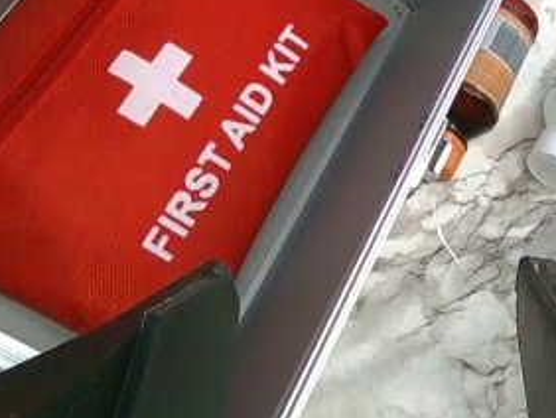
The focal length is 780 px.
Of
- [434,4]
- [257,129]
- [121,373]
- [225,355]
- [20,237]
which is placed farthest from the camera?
[434,4]

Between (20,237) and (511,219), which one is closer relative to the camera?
(20,237)

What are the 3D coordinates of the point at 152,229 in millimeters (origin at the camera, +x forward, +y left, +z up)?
(308, 46, -8)

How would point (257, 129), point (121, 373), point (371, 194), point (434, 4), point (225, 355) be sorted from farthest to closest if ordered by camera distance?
point (434, 4) → point (257, 129) → point (371, 194) → point (225, 355) → point (121, 373)

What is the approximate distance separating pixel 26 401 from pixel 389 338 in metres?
0.294

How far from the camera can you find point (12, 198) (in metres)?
0.302

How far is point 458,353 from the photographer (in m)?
0.376

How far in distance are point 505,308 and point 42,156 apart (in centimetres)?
23.0

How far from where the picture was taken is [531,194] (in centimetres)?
40.4

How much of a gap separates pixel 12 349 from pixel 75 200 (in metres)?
0.097

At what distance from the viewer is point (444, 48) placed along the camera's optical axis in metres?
0.293

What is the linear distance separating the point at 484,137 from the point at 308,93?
0.117 metres

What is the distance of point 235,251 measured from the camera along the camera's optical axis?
0.319 m

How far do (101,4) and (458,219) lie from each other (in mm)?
195

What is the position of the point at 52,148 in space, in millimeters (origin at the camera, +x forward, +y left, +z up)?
(306, 83, 23)

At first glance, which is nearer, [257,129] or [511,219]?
[257,129]

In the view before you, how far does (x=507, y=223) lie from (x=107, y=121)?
0.209 meters

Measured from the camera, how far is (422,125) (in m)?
0.260

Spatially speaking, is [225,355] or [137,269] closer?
[225,355]

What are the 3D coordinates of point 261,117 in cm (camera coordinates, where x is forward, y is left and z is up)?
(32.5, 0.6, 3.8)

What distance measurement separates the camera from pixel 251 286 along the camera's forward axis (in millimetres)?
347

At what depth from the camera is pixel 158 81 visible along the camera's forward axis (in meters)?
0.318

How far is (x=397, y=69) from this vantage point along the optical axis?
34.8 centimetres
